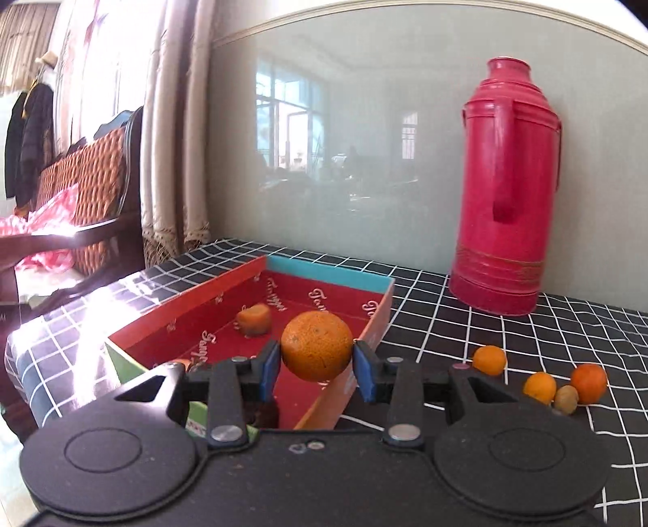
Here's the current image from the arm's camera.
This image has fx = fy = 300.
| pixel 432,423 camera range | 18.4cm. |
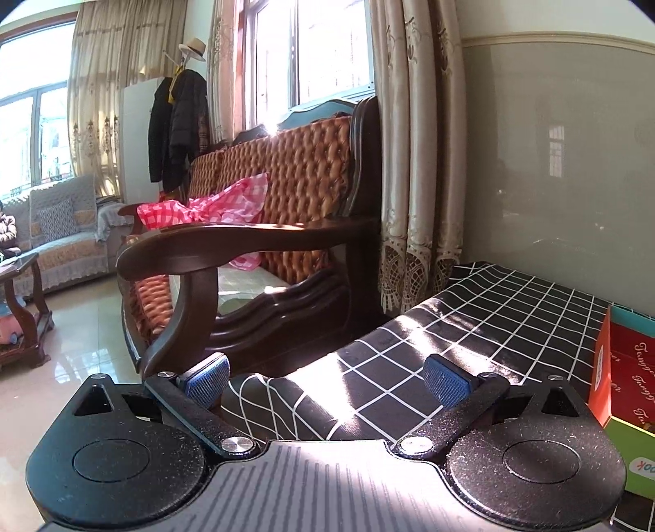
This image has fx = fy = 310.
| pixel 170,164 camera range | 175.1cm. |
